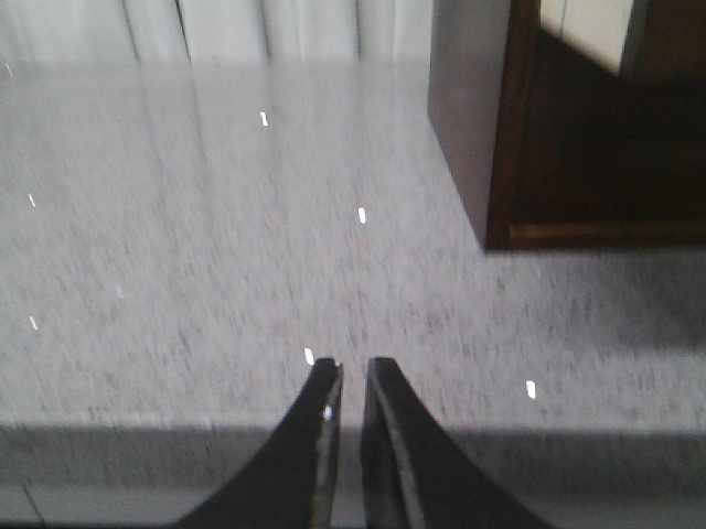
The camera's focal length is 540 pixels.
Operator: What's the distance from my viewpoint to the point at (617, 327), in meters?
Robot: 0.233 m
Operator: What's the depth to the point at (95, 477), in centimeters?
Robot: 21.7 cm
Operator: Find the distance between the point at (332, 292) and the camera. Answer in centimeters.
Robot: 26.7 cm
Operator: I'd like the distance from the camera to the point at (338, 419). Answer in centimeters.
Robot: 9.0 cm
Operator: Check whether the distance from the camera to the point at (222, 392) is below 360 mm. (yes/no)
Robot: yes
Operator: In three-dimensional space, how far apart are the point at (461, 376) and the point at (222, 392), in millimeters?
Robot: 94 mm
